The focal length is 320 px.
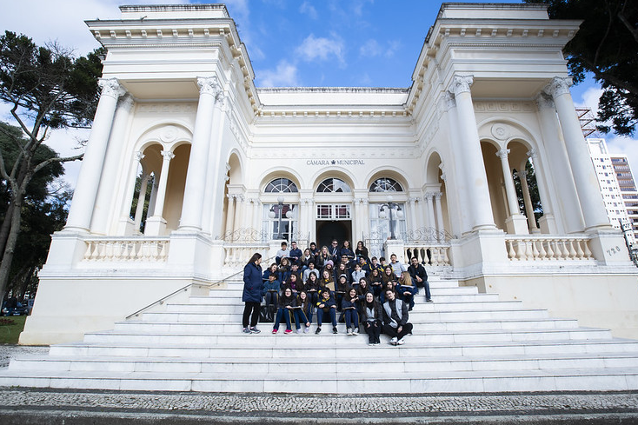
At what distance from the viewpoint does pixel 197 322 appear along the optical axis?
23.7ft

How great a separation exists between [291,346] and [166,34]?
11.2 meters

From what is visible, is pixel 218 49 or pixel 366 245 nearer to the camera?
pixel 218 49

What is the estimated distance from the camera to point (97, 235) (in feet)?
33.7

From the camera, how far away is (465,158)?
33.6 ft

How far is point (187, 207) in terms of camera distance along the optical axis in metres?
9.85

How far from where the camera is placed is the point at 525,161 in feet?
46.7

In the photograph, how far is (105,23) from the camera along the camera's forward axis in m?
10.9

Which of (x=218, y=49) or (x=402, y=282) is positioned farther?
(x=218, y=49)

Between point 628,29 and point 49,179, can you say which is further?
point 49,179

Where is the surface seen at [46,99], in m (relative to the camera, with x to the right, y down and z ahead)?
(-12.66, -5.27, 15.09)

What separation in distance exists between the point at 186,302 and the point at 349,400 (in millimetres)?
6090

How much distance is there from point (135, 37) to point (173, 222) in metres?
7.28

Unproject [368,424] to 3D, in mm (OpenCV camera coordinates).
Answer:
(537, 2256, 3417)

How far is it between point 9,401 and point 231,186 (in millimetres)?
11022

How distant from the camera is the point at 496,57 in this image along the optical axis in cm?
1104

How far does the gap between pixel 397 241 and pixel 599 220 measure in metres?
6.09

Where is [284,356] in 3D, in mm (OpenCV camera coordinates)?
(-568, 2416, 5401)

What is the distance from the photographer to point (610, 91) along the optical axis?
12.7 metres

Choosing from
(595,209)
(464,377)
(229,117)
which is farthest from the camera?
(229,117)

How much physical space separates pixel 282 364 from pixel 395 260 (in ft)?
15.0

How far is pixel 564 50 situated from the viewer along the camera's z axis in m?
11.7

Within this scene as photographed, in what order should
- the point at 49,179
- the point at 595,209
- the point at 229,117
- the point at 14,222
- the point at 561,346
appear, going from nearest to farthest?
the point at 561,346 < the point at 595,209 < the point at 229,117 < the point at 14,222 < the point at 49,179
